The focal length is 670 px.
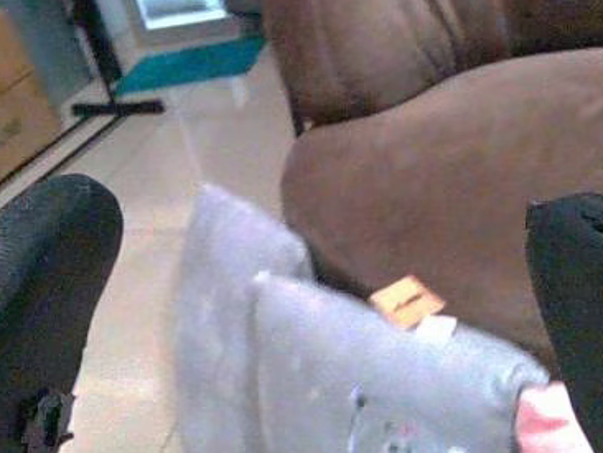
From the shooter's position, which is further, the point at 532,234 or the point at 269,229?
the point at 269,229

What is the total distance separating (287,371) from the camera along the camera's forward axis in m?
0.587

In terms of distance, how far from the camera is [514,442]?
491mm

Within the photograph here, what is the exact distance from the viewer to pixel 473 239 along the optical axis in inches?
23.18

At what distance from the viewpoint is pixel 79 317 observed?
0.085 metres

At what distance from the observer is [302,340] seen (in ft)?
1.915

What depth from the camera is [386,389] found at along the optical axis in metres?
0.521

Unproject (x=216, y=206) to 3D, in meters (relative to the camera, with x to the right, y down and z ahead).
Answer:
(-0.101, -0.024, 0.797)

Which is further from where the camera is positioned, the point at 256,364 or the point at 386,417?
the point at 256,364

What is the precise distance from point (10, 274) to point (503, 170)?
24.09 inches

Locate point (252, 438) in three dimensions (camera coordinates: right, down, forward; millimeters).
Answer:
(-49, 213, 692)

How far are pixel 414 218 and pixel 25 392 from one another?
580 mm

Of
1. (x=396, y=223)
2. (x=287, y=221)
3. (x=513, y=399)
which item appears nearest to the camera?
(x=513, y=399)

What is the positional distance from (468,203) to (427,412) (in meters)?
0.204

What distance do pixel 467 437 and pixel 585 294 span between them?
0.435m

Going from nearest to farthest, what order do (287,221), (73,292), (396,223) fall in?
1. (73,292)
2. (396,223)
3. (287,221)

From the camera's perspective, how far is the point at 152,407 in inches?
41.04

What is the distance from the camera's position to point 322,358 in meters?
0.562

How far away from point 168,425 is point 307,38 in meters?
0.596

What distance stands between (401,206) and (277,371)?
0.639ft

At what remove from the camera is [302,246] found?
2.265ft

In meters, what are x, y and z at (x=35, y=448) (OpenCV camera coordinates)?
(-0.029, 0.024, 0.074)

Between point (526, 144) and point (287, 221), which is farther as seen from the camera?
point (287, 221)
